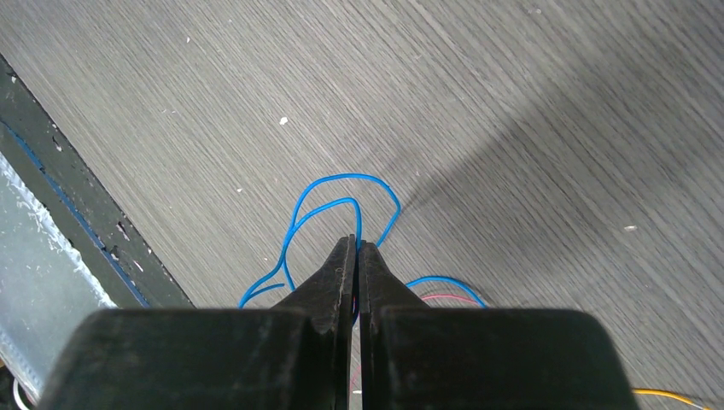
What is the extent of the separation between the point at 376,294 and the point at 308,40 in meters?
0.146

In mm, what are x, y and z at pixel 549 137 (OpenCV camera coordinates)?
(76, -28, 151)

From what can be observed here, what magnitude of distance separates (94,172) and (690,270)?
1.326 feet

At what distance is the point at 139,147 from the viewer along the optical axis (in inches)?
10.83

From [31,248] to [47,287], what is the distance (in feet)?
0.170

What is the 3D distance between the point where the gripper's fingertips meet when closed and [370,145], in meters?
0.062

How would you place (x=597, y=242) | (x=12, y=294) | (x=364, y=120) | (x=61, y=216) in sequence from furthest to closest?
1. (x=12, y=294)
2. (x=61, y=216)
3. (x=364, y=120)
4. (x=597, y=242)

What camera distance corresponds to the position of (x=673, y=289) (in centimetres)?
14.9

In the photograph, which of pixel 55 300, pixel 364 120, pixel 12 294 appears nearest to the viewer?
pixel 364 120

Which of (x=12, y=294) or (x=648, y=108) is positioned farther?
(x=12, y=294)

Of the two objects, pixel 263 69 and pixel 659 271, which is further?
pixel 263 69

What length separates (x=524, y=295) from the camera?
0.584 ft

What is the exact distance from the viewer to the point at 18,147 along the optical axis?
1.157 feet

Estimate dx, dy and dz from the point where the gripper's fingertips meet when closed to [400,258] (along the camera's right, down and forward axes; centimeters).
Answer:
(2.3, 1.2, 5.3)

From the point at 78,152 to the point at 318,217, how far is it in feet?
0.811

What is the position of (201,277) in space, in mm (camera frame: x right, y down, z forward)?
(-130, 57, 294)

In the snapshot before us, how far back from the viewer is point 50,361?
516 millimetres

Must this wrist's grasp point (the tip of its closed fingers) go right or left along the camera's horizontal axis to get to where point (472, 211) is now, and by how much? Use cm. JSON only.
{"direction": "right", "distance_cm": 5.5}

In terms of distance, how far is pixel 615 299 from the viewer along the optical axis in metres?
0.160

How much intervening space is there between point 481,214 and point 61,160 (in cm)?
37.0

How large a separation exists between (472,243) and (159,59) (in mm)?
224

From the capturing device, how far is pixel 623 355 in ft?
0.544

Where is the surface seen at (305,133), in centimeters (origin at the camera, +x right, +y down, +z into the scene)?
(-3.3, -4.0, 20.4)

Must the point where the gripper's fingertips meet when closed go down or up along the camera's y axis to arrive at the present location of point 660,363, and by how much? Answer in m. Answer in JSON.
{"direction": "down", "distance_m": 0.052}

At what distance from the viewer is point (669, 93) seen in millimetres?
130

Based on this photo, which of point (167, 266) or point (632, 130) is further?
point (167, 266)

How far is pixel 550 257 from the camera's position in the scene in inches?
6.57
